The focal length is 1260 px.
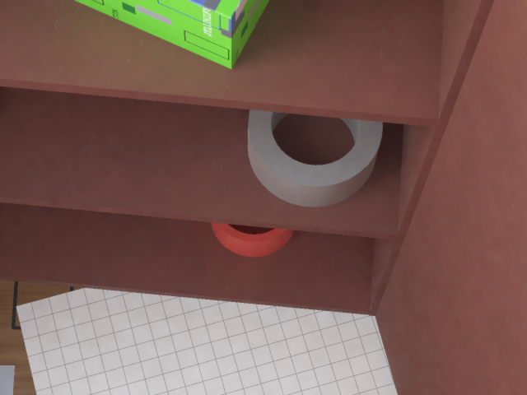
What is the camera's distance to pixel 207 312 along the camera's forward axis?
1317 mm

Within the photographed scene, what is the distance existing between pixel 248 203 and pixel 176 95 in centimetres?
24.0

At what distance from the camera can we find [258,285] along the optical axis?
4.317 feet

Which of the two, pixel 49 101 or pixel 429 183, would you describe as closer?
pixel 429 183

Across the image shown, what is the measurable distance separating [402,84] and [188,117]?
0.29 metres

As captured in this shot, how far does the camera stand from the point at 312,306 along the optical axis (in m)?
1.31

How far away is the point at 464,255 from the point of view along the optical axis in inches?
35.53

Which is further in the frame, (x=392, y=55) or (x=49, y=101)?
(x=49, y=101)

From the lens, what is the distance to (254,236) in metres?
1.28

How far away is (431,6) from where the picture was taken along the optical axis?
903mm

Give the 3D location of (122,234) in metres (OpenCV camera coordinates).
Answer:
(-0.149, 0.040, 1.333)

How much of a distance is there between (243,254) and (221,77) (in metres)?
0.47

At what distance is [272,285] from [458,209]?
0.45 m

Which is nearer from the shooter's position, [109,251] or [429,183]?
[429,183]

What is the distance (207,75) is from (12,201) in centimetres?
29.8

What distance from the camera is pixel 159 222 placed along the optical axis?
52.71 inches

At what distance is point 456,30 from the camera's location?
818 mm

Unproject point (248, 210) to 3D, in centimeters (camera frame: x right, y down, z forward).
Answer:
(-1.3, 1.1, 109.4)

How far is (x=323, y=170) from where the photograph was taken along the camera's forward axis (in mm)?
1057

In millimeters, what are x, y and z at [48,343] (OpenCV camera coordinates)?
(-221, 151, 1301)

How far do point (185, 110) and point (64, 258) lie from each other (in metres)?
0.28

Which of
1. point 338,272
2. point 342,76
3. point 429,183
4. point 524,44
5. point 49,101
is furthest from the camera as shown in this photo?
point 338,272

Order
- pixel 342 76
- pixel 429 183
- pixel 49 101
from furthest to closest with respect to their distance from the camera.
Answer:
pixel 49 101, pixel 429 183, pixel 342 76
